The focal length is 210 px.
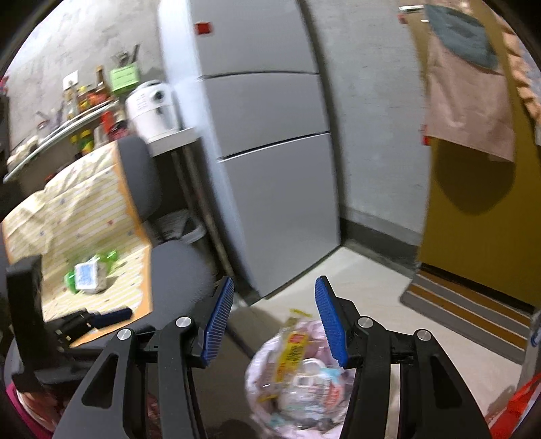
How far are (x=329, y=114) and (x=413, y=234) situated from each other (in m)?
0.668

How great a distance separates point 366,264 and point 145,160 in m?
1.006

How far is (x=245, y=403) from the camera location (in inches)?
19.02

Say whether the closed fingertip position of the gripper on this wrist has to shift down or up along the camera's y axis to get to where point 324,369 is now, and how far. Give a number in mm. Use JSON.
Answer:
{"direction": "down", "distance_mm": 244}

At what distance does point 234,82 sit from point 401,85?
23.37 inches

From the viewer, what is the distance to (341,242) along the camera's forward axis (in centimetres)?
111.8

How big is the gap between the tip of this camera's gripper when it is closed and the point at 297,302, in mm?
766

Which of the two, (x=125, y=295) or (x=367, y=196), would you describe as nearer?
(x=125, y=295)

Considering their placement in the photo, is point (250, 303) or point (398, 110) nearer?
point (398, 110)

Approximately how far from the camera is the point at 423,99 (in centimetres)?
47.2

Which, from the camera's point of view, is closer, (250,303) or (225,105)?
(225,105)

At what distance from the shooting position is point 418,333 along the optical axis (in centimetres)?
6.2

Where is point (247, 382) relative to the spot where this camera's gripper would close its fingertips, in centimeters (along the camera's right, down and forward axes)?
(-5.1, 26.4, 20.0)

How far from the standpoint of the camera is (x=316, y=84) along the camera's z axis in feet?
2.260

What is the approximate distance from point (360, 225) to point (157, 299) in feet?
3.173

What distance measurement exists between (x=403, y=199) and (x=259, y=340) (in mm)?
814

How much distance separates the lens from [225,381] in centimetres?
56.0

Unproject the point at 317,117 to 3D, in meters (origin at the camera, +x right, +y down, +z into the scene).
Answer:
(0.183, -0.463, 0.746)

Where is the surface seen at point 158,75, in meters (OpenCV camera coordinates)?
(-0.608, -0.831, 0.753)

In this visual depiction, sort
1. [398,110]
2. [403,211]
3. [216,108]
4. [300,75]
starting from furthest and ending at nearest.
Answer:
[403,211]
[300,75]
[398,110]
[216,108]

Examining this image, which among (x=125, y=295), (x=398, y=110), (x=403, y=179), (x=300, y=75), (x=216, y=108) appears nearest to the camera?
(x=125, y=295)

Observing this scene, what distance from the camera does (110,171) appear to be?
0.455 m

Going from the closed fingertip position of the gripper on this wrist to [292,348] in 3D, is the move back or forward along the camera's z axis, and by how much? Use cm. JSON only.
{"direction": "forward", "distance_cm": 24.4}

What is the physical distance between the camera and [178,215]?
93.2 centimetres

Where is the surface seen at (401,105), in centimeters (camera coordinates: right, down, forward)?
(47.7, -46.2, 55.9)

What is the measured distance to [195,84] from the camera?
50.7cm

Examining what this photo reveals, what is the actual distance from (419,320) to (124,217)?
1.061 meters
